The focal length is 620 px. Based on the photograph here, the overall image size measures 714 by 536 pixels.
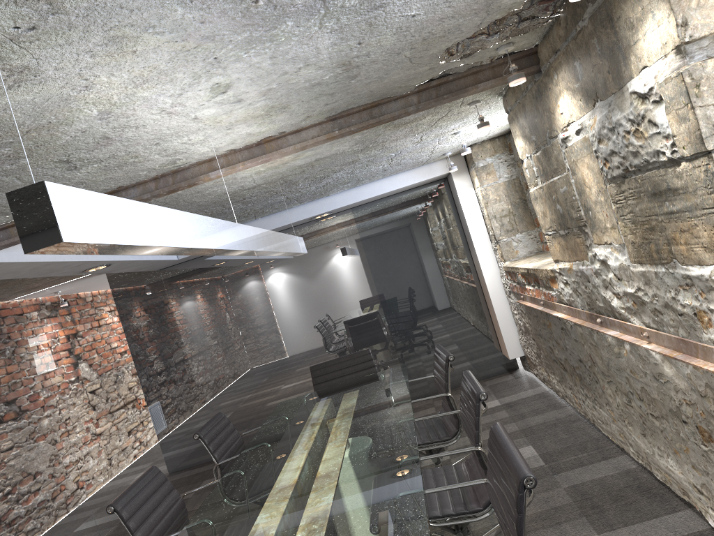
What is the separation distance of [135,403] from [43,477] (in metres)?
1.69

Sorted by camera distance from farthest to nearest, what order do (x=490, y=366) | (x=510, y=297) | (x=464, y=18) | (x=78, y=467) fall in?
(x=490, y=366) → (x=510, y=297) → (x=78, y=467) → (x=464, y=18)

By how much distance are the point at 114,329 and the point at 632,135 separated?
5.35 m

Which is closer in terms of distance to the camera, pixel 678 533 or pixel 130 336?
pixel 678 533

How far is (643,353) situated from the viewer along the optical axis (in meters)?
2.67

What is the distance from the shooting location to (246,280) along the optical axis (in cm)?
624

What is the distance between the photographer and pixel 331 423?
10.4 feet

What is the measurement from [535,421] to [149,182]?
308cm

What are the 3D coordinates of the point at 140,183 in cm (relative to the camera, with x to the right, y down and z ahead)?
(-106, -41, 303)

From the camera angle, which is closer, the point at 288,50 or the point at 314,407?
the point at 288,50

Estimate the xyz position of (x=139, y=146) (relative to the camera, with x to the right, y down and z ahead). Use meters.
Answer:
(-0.86, -0.48, 2.45)

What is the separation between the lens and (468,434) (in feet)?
8.33

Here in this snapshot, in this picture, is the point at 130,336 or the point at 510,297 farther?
the point at 130,336

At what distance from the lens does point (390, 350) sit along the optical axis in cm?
618

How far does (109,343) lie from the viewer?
235 inches

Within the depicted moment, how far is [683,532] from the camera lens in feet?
8.27

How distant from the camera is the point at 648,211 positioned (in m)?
2.19

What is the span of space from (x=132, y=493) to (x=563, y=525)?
76.1 inches

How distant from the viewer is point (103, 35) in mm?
1491

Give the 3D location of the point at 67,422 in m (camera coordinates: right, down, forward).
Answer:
(-2.29, 1.22, 4.89)

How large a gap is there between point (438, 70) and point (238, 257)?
393 centimetres

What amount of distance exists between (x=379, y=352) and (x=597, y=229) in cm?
365

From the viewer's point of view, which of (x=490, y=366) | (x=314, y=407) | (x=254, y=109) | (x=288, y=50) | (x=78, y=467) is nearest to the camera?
(x=288, y=50)
